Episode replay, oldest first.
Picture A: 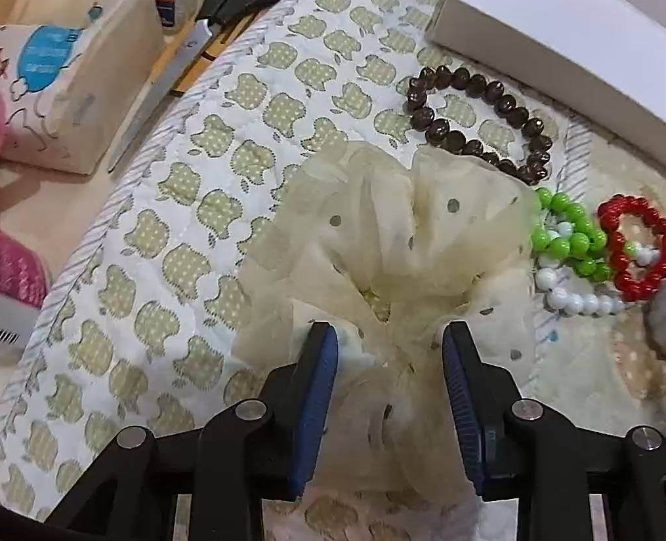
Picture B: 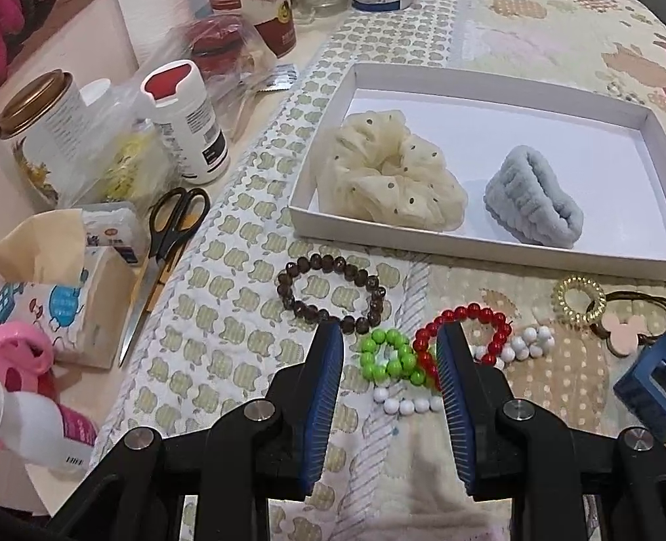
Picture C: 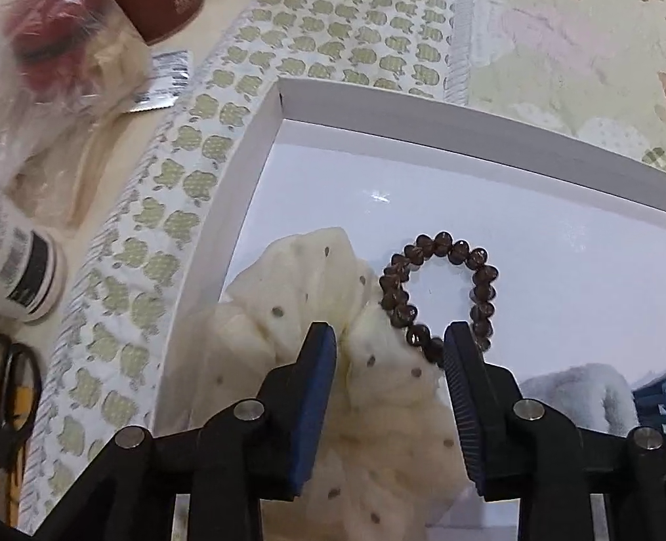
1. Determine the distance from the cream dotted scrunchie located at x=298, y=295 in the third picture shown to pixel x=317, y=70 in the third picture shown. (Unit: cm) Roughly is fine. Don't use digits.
seventeen centimetres
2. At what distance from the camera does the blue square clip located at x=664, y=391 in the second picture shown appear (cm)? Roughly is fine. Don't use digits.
nineteen centimetres
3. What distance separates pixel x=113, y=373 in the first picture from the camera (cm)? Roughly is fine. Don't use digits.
thirteen centimetres
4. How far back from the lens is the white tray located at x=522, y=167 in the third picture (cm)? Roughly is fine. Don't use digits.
twenty-one centimetres
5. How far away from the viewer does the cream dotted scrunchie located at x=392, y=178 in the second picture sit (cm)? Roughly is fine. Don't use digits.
twenty-seven centimetres
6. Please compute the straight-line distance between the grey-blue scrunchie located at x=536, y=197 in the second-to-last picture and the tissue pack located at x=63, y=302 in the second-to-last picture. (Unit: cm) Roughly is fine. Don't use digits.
thirty-five centimetres
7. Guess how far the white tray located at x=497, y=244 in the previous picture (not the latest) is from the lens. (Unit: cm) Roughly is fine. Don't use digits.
twenty-five centimetres
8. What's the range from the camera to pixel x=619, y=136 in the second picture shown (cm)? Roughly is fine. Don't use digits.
thirty-three centimetres
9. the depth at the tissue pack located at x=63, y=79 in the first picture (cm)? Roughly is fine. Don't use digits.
twelve centimetres
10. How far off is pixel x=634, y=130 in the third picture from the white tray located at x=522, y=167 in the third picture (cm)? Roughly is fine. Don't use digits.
thirteen centimetres
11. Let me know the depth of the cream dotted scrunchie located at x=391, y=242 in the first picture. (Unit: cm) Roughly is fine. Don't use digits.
twelve centimetres
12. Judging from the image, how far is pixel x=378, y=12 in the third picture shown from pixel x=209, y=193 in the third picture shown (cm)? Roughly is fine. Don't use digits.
twenty centimetres
